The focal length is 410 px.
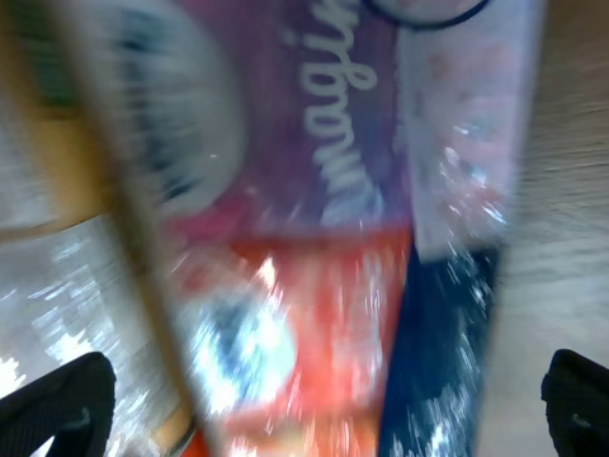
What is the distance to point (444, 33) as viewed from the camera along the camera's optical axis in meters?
0.107

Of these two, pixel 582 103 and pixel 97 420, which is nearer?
pixel 97 420

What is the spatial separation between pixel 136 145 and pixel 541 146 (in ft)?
0.400

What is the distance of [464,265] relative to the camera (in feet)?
0.456

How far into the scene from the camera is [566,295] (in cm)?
14.5

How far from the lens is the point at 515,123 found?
4.60 inches

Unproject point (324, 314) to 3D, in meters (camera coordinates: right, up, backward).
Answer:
(0.007, -0.031, -0.151)

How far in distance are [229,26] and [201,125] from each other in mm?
28

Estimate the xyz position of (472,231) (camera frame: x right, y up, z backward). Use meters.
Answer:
(0.057, -0.001, -0.134)

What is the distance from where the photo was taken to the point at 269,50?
11.2 centimetres

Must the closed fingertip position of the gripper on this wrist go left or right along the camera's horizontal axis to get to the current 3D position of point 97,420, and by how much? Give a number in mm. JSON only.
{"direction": "left", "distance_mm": 49}

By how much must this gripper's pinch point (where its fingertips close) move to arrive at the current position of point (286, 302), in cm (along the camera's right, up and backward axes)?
(-1.5, 0.7, -5.4)

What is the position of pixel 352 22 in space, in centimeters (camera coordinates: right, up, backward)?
(1.3, 5.4, -10.7)

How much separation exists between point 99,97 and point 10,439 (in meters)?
0.088

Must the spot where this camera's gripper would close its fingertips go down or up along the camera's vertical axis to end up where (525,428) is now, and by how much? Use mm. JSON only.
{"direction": "down", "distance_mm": 61}

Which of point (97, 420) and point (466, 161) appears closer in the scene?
point (97, 420)

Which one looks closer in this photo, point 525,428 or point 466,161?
point 466,161

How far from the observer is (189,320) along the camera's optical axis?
0.507 feet

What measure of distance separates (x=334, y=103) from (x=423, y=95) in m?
0.025

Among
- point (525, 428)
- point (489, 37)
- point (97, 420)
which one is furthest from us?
point (525, 428)

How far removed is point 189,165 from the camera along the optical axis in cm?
12.8

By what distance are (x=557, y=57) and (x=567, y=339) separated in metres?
0.111

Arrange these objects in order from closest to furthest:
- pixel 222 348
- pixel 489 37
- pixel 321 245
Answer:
1. pixel 489 37
2. pixel 321 245
3. pixel 222 348

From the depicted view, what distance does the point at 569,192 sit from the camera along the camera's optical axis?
0.126 meters

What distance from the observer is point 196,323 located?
0.507ft

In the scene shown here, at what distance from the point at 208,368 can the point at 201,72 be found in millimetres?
109

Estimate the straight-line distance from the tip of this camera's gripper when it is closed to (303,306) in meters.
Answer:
0.056
